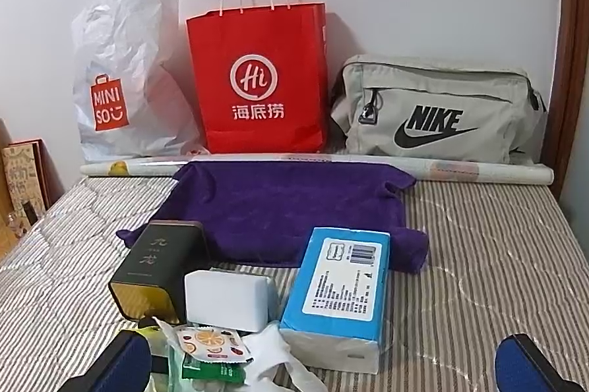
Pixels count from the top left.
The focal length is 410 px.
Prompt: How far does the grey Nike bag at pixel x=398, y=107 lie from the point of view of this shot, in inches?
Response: about 25.9 in

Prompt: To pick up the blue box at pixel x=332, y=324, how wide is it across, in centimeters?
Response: about 9.0 cm

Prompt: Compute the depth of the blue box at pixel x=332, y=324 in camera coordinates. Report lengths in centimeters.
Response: about 35.0 cm

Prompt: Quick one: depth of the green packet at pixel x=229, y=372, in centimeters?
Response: about 33.1 cm

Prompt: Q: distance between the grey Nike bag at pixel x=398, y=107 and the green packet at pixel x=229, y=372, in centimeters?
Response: about 50.3 cm

